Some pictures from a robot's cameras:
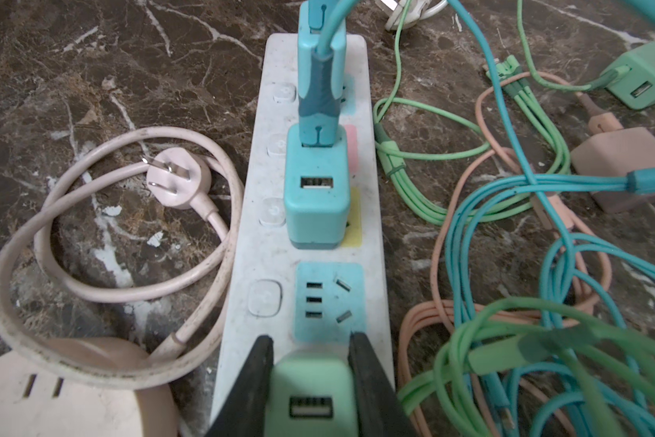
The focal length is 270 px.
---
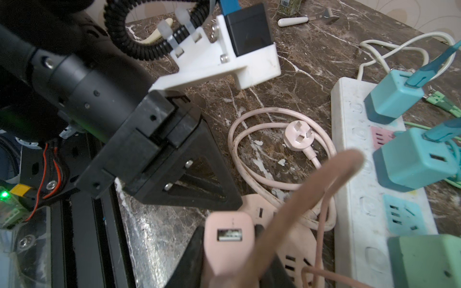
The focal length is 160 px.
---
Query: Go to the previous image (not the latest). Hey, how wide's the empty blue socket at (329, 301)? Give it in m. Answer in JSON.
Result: {"result_m": 0.033}
